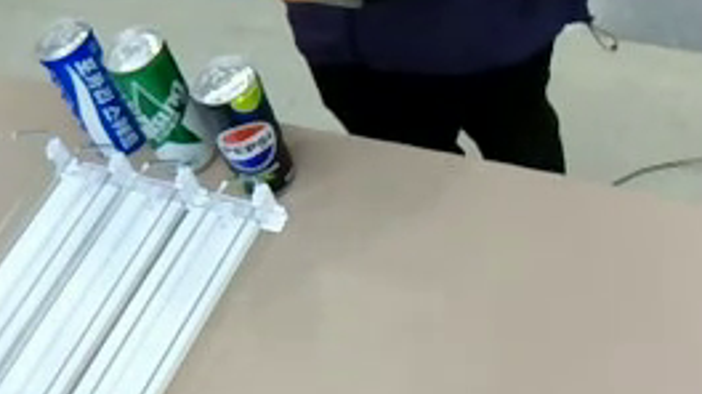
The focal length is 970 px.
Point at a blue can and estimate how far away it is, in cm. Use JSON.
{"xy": [67, 46], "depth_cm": 79.2}
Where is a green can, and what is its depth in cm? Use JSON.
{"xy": [144, 73], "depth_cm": 74.1}
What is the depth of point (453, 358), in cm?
63.7
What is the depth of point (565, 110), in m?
1.896
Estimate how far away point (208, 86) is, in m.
0.718
